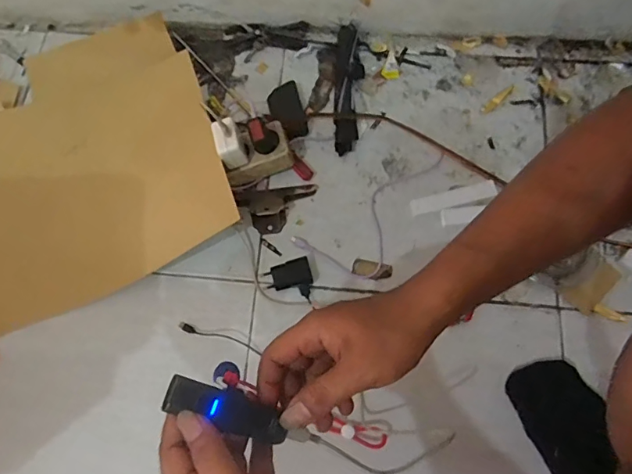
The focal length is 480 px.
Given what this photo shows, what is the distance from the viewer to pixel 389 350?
309 mm

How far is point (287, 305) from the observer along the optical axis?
62.3 centimetres

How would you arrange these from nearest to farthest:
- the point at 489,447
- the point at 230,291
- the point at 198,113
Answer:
the point at 489,447 < the point at 230,291 < the point at 198,113

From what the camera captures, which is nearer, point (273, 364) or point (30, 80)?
point (273, 364)

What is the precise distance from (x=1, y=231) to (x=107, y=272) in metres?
0.160

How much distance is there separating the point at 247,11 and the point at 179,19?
0.359 ft

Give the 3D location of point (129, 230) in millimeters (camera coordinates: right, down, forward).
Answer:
(-265, -9, 662)

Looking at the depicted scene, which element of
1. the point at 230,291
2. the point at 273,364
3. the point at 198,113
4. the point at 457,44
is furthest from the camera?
the point at 457,44

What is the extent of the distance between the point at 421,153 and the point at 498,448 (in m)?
0.403

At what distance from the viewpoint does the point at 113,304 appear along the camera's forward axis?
61.6cm

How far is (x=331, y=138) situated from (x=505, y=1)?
343 millimetres

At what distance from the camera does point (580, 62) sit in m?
0.784

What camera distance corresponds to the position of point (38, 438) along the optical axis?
550mm

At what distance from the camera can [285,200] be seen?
682 mm

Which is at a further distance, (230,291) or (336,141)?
(336,141)

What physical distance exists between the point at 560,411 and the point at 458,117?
1.397ft

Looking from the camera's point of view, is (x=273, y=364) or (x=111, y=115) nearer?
(x=273, y=364)

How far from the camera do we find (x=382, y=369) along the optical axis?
0.306 metres

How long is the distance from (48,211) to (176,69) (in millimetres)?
277

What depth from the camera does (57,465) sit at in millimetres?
541

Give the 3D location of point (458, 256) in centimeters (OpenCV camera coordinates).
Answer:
(9.7, 1.5, 33.5)

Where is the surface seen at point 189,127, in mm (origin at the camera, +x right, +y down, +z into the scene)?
(-187, -159, 706)

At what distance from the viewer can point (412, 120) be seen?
73.3 cm
